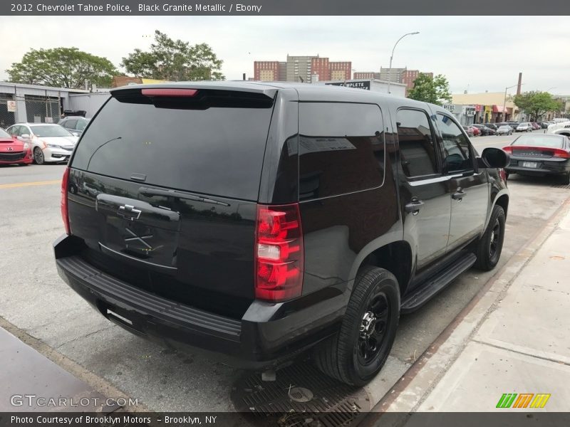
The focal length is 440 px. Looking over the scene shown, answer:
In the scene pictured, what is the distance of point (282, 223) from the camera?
84.0 inches

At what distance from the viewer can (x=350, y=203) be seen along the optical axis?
100 inches

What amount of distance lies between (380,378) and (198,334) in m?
1.53

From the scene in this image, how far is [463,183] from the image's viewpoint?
406 centimetres

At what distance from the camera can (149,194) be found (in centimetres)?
245

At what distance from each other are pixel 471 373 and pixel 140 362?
2.39 metres

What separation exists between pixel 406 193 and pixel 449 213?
0.89 meters

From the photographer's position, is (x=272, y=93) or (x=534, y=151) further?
(x=534, y=151)

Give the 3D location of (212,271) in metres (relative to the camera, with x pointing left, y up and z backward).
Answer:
(0.37, -0.30, -2.26)

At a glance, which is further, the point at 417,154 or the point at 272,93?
the point at 417,154

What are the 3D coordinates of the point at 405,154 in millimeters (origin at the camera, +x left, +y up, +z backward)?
(-888, 432, -3238)

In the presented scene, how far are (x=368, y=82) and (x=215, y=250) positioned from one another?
149 ft

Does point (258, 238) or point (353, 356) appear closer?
point (258, 238)

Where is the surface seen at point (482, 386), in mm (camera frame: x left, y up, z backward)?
(-1348, -1182, -3014)

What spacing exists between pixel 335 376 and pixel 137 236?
58.6 inches

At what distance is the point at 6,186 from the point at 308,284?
1045 cm

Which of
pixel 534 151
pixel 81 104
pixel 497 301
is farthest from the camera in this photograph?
pixel 81 104

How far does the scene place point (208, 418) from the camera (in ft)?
8.78

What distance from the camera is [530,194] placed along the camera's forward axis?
11609 mm

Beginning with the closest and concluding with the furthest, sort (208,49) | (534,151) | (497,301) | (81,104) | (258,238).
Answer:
(258,238) → (497,301) → (534,151) → (81,104) → (208,49)

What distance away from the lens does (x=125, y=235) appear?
2582mm

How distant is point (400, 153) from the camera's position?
10.3 feet

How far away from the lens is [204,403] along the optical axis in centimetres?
279
